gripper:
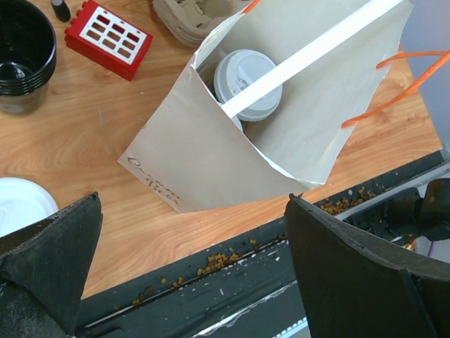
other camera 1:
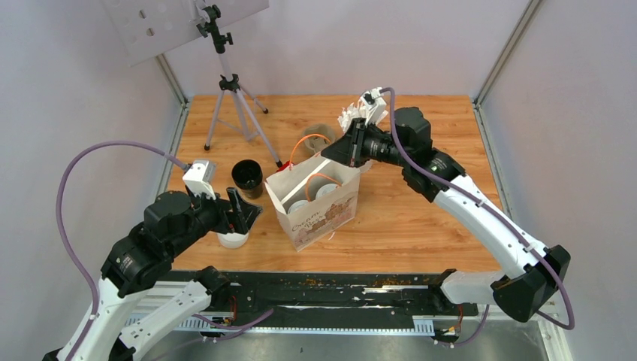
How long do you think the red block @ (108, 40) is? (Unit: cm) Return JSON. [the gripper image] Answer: {"value_cm": 9.9}
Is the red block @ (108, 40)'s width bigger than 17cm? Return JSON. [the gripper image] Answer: {"value": false}
